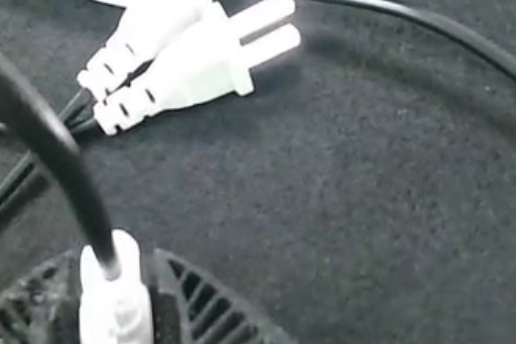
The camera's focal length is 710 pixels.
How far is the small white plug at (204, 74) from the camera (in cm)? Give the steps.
Physical size ≈ 1.8 cm
Edge pixels: (176, 39), (222, 95)
Size in the image = √((222 − 176)² + (95 − 39)²) = 72 px
Distance from the camera = focal length × physical size / size in the image = 710 × 1.8 / 72 = 17.8 cm
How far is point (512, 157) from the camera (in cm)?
16.8
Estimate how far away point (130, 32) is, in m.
0.17
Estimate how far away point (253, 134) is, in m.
0.17
